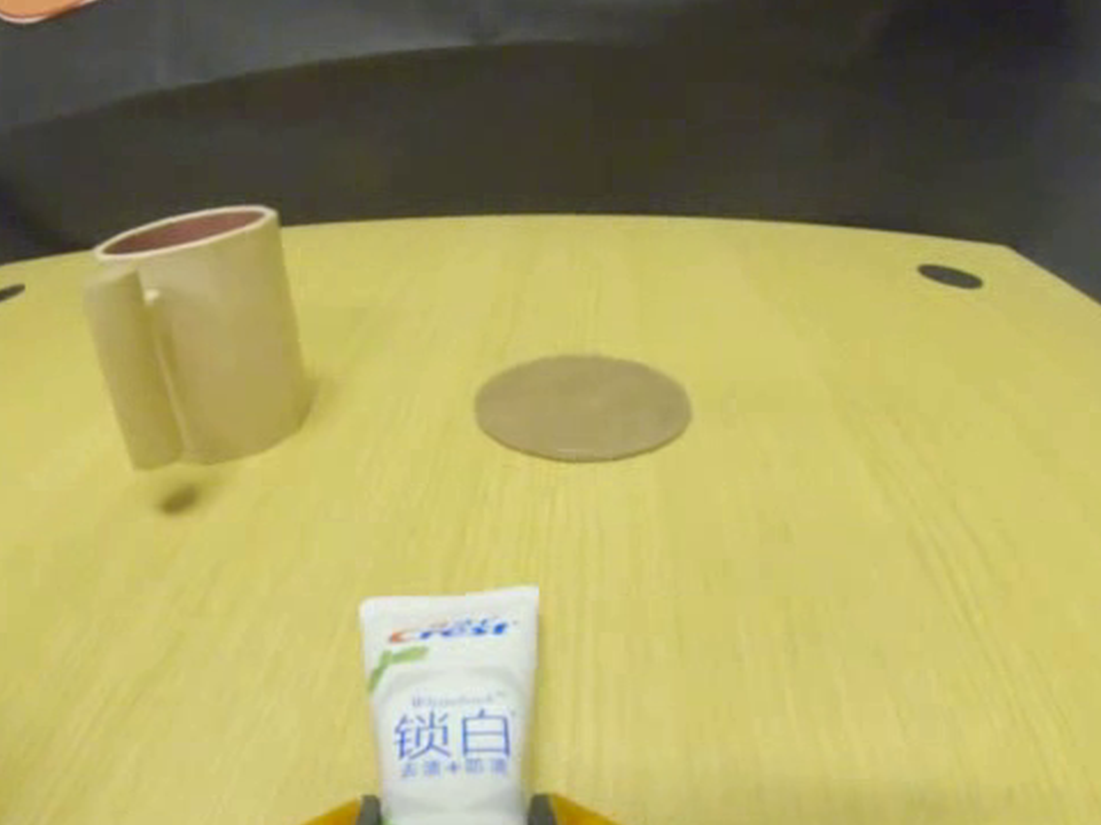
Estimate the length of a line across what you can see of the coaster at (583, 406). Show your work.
Physical span: about 9.5 cm
Opposite edges: (475, 407), (691, 407)
Span in the image = 691 - 475 = 216 px
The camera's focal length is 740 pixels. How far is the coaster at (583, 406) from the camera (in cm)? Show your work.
Distance from the camera = focal length * physical span / span in the image = 740 * 9.5 / 216 = 32.5 cm
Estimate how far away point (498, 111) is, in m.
0.570
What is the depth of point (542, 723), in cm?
17.8
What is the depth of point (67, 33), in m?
0.565
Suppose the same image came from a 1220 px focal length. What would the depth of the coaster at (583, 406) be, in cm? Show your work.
Distance from the camera = focal length * physical span / span in the image = 1220 * 9.5 / 216 = 53.7 cm
